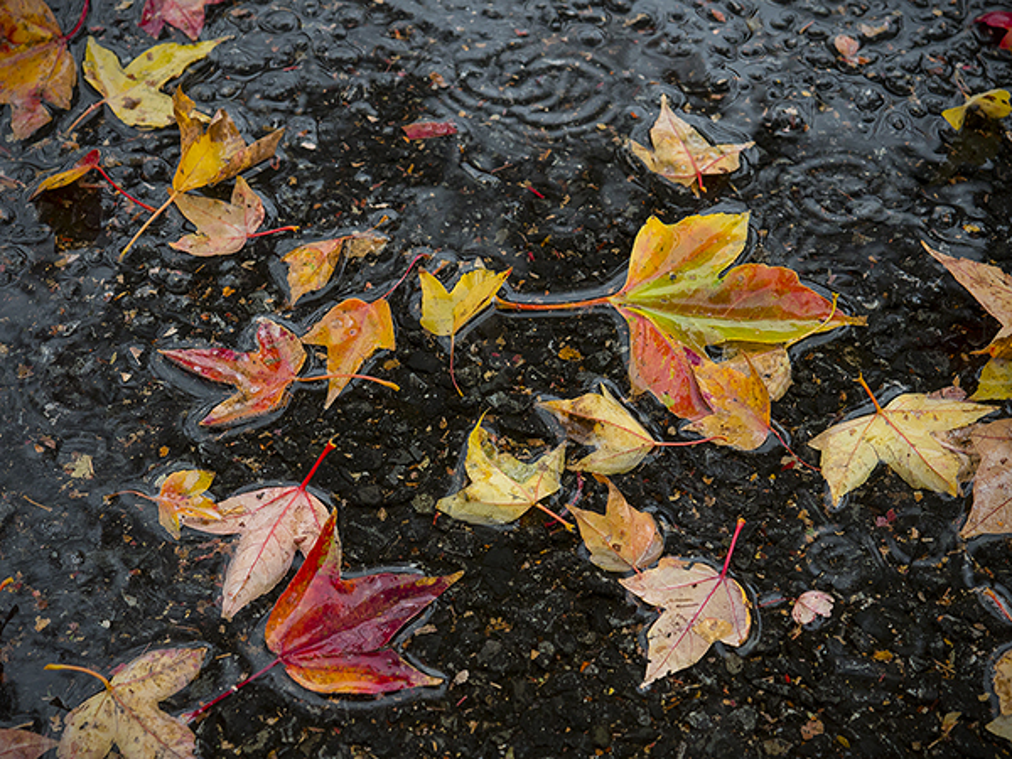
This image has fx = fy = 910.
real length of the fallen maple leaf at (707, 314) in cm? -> My estimate is 11.9 cm.
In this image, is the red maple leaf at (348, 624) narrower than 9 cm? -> yes
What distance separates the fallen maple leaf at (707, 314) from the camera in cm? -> I'd estimate 29.5 cm.
